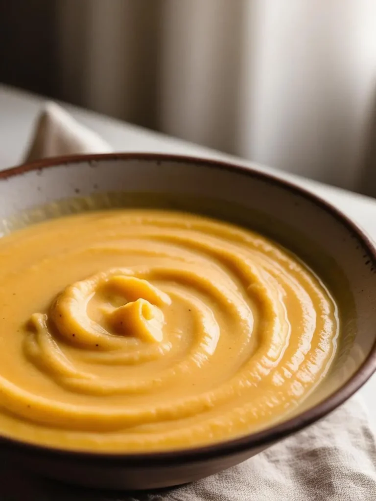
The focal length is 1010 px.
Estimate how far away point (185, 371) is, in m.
0.528
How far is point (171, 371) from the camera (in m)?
0.526
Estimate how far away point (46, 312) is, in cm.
56.8
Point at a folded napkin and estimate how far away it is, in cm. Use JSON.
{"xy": [62, 136], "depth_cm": 72.3}
